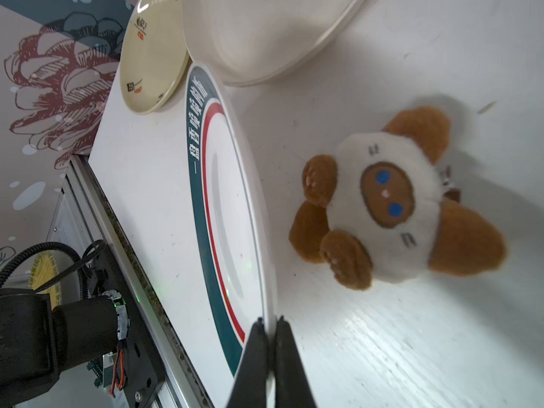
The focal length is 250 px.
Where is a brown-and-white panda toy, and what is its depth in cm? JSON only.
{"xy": [378, 222], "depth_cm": 12.1}
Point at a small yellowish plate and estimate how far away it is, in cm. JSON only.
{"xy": [153, 61], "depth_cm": 31.7}
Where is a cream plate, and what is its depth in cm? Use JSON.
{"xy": [261, 17], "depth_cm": 21.4}
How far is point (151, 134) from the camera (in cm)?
31.1
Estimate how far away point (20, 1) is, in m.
0.34
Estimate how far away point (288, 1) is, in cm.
19.9
